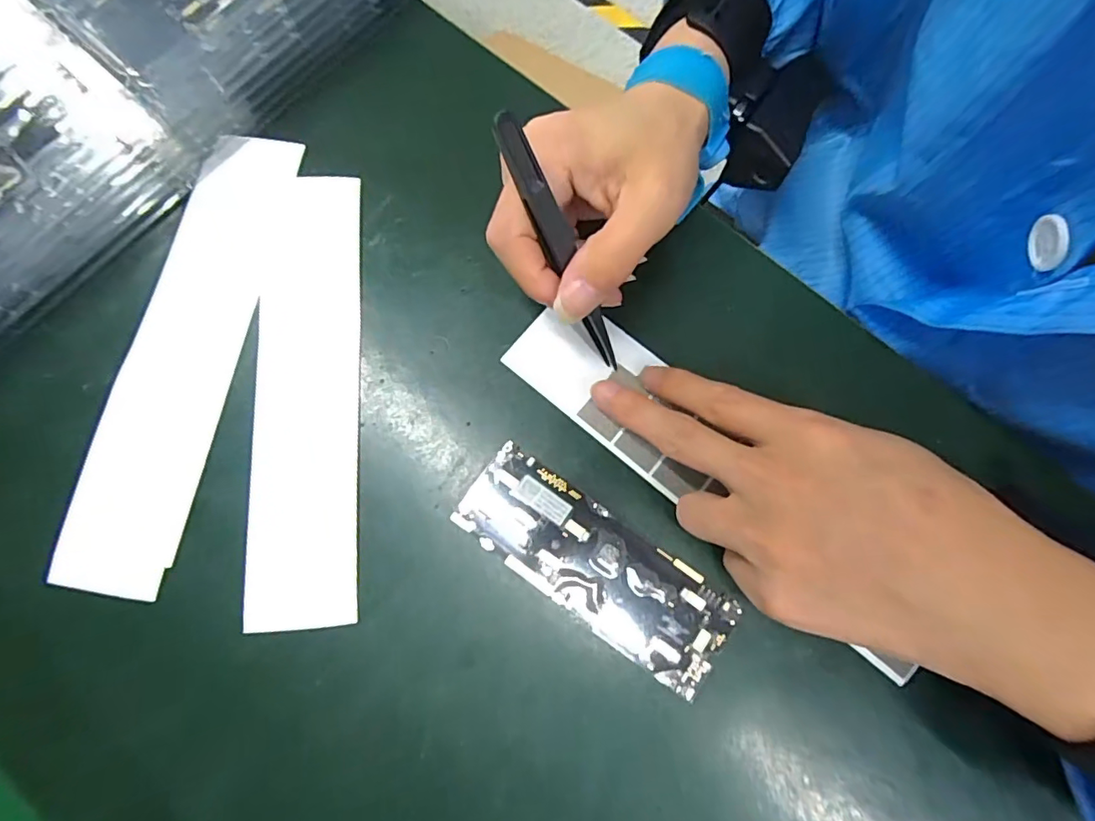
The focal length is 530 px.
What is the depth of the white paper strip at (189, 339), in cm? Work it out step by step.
Opposite edges: (253, 138), (102, 595)
Real size parallel to the image plane ≈ 23.3 cm
Size in the image = √((253 − 102)² + (595 − 138)²) = 481 px
Depth = focal length × real size / size in the image = 530 × 23.3 / 481 = 25.7 cm
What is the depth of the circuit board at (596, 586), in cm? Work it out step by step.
Opposite edges: (475, 478), (715, 654)
Real size parallel to the image plane ≈ 12.8 cm
Size in the image = √((715 − 475)² + (654 − 478)²) = 298 px
Depth = focal length × real size / size in the image = 530 × 12.8 / 298 = 22.8 cm
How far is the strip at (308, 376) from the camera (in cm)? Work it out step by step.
Opposite edges: (305, 176), (299, 630)
Real size parallel to the image plane ≈ 21.5 cm
Size in the image = √((305 − 299)² + (630 − 176)²) = 454 px
Depth = focal length × real size / size in the image = 530 × 21.5 / 454 = 25.1 cm
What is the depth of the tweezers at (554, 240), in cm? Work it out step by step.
Opposite edges: (504, 110), (613, 371)
Real size parallel to the image plane ≈ 11.4 cm
Size in the image = √((613 − 504)² + (371 − 110)²) = 283 px
Depth = focal length × real size / size in the image = 530 × 11.4 / 283 = 21.3 cm
